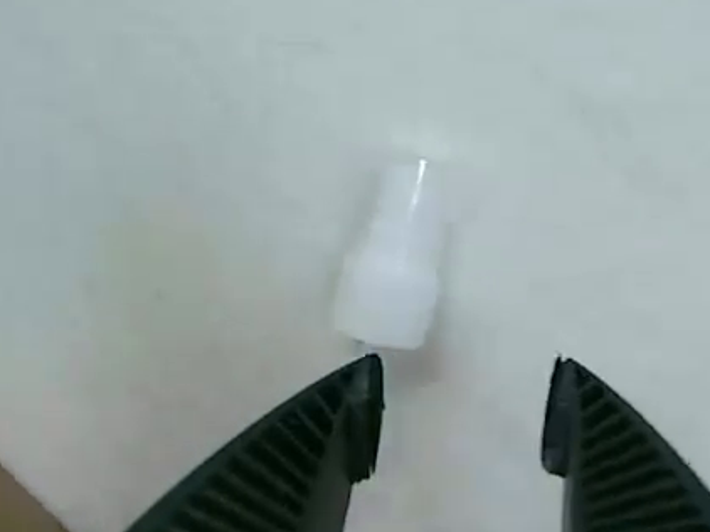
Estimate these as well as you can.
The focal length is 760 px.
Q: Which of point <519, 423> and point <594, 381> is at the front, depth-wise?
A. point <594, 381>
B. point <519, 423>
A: A.
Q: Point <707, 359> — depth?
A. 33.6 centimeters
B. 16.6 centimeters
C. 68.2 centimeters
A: B.
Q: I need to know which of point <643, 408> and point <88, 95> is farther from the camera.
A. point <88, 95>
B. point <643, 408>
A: A.
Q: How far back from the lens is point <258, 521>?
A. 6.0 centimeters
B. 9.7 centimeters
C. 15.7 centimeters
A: B.
